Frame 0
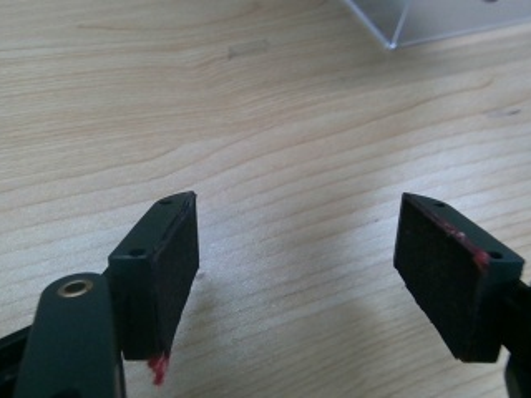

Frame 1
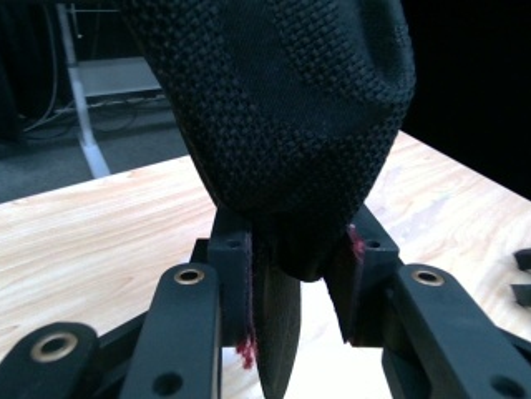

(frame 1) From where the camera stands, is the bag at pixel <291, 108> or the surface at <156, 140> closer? the bag at pixel <291, 108>
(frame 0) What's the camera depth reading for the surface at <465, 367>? 0.107 meters
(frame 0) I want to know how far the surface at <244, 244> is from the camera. 0.126 meters
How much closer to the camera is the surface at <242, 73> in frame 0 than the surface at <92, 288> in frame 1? 0.156 meters
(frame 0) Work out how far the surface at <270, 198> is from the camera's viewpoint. 0.136 meters
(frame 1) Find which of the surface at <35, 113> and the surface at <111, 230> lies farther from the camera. the surface at <35, 113>
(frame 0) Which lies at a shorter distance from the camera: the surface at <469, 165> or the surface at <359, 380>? the surface at <359, 380>
